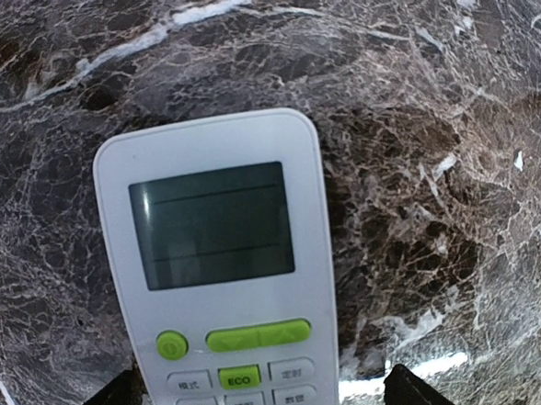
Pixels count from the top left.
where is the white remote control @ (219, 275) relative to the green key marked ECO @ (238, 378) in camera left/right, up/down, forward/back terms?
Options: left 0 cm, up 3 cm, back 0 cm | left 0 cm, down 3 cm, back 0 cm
left 0 cm, up 3 cm, back 0 cm
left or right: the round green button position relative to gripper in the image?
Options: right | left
left
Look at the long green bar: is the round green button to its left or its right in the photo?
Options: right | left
left
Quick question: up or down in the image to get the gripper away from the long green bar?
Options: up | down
down
